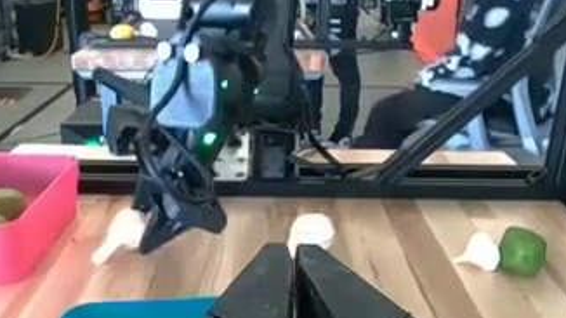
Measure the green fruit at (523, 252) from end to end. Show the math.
True size ≈ 4.6 cm
Edge pixels: (523, 228), (523, 277)
Apparent size = 277 - 228 = 49 px
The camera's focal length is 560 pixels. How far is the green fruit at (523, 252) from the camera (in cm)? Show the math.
Distance = focal length · true size / apparent size = 560 · 4.6 / 49 = 52.6 cm
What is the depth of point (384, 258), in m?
0.573
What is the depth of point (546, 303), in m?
0.500
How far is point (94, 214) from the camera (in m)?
0.668
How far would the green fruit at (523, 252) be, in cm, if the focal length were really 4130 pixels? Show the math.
Distance = focal length · true size / apparent size = 4130 · 4.6 / 49 = 387.7 cm
